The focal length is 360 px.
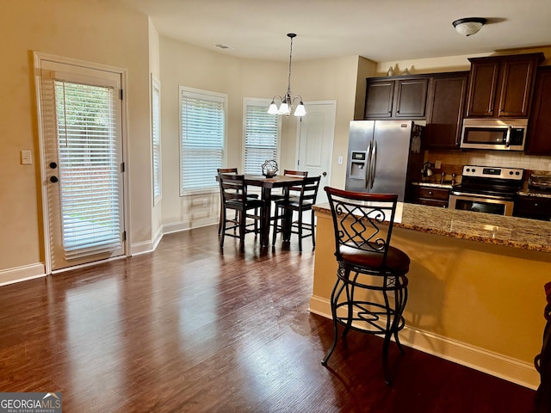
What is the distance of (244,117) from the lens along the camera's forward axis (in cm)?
616

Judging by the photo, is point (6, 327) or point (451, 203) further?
point (451, 203)

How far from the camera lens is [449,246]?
91.0 inches

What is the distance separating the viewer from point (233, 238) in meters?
5.22

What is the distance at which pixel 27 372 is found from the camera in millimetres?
2098

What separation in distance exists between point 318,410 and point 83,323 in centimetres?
184

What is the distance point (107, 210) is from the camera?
395 cm

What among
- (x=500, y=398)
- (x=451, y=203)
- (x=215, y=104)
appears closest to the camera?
(x=500, y=398)

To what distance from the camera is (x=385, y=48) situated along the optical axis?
499 centimetres

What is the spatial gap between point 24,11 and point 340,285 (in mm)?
3588

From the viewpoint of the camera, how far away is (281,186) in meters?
4.64

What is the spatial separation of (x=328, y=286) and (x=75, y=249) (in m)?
2.65

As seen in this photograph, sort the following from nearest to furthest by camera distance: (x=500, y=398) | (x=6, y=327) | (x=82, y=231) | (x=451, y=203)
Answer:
(x=500, y=398) → (x=6, y=327) → (x=82, y=231) → (x=451, y=203)

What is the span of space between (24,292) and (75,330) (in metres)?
0.98

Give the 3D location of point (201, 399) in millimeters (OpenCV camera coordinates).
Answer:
(-397, 1031, 1926)

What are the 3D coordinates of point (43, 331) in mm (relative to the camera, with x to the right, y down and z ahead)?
(-1637, 884, 2547)

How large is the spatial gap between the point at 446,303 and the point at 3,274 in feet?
12.3

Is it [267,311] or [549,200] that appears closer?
[267,311]

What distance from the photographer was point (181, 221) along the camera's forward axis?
5.63 metres

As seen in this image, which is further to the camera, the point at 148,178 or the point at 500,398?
the point at 148,178

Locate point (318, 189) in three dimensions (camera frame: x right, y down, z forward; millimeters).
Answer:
(734, -283, 6094)

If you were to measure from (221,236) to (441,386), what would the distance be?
3311 millimetres

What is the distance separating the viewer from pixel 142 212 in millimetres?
4336
